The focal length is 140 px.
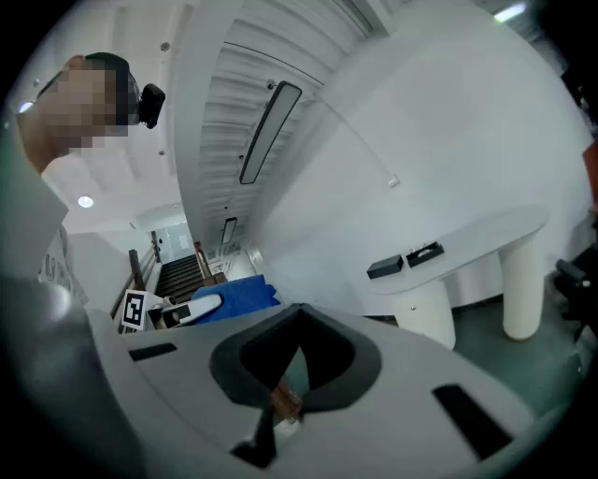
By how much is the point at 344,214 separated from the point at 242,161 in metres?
1.453

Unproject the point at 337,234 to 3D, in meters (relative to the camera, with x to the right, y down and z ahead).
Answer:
(0.419, -0.020, 1.538)

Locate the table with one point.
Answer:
(466,245)

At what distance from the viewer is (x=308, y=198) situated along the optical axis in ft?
5.608

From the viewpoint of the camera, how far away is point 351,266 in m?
1.512

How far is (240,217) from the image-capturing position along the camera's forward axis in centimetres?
310.3

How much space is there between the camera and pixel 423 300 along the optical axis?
22.12 inches

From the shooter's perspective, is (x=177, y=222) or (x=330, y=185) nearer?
(x=330, y=185)

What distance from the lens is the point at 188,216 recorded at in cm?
173.0

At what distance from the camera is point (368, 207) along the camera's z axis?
1198 mm

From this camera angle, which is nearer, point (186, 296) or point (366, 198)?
point (366, 198)

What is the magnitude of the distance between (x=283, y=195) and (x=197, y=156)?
48.57 inches

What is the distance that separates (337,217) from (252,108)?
141.7cm

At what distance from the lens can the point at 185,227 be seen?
11.705 ft

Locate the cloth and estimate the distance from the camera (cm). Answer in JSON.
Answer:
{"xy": [234, 297], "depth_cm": 23.6}

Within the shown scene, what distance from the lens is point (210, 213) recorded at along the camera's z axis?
2.351 meters

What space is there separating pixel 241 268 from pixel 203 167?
3934mm

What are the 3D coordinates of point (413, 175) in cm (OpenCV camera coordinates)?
(85.4, -45.8, 84.8)

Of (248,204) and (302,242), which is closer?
(302,242)
